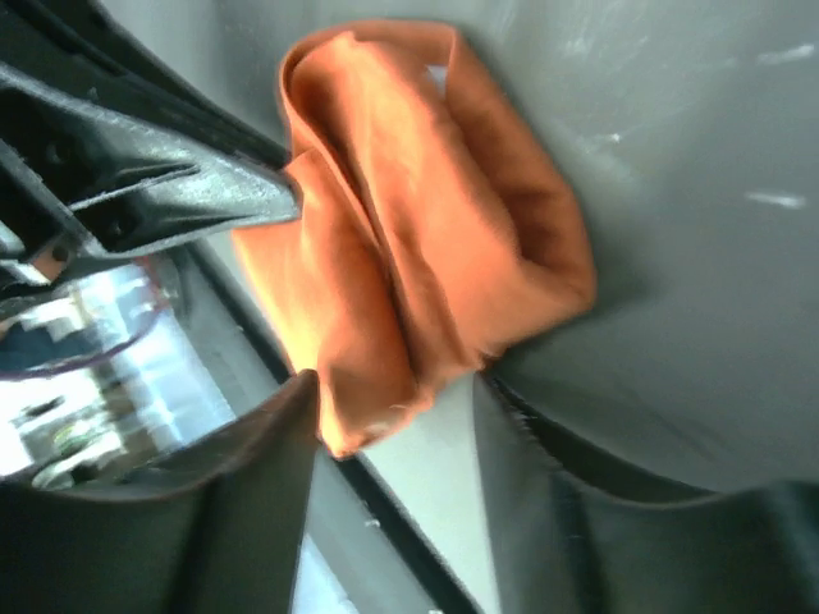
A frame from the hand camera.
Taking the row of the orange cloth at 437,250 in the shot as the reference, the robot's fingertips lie below it.
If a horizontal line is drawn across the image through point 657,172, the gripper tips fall below it.
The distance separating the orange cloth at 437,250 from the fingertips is 45 millimetres.
